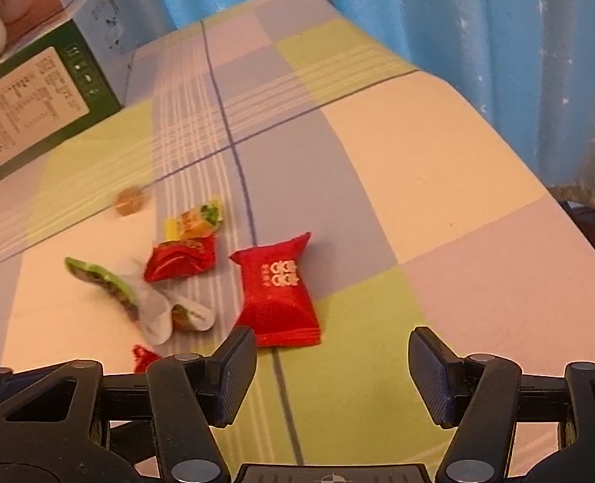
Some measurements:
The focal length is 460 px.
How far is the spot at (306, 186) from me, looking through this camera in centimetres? Approx. 32 centimeters
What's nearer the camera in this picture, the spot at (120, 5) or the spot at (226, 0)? The spot at (120, 5)
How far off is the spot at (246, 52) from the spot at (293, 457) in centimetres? Approx. 44 centimeters
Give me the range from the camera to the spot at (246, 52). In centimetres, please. Approx. 50 centimeters
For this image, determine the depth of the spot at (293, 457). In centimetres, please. Approx. 20 centimeters
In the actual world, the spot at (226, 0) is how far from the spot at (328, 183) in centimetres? Approx. 62 centimeters
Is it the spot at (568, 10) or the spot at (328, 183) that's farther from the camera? The spot at (568, 10)
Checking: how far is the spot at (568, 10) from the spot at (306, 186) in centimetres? Approx. 75 centimeters
